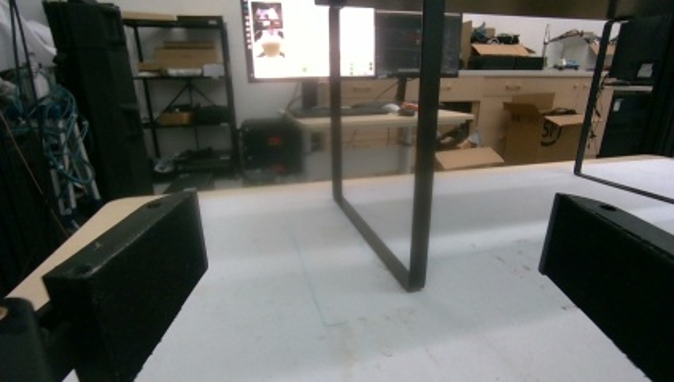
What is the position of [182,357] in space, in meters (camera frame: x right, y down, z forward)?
(-0.081, 0.086, 0.179)

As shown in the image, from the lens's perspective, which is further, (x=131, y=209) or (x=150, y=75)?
(x=150, y=75)

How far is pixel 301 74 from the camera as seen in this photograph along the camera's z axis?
1594 mm

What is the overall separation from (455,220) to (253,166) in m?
2.041

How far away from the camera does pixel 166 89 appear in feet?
9.679

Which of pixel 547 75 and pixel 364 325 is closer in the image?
pixel 364 325

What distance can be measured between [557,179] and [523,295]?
322mm

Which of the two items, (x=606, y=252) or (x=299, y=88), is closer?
(x=606, y=252)

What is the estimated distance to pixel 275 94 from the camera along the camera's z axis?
3105 mm

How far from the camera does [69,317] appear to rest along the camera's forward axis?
5.7 centimetres

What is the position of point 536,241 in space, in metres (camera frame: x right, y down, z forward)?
(0.173, 0.043, 0.298)

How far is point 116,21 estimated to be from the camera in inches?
76.98

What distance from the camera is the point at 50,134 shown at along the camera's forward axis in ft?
5.518

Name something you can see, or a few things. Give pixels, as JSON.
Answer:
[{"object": "black table", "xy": [422, 159]}]

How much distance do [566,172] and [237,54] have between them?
9.559 ft

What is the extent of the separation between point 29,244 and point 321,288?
65.99 inches

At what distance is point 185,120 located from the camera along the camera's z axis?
9.021 feet

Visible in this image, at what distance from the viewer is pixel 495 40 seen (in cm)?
300.7
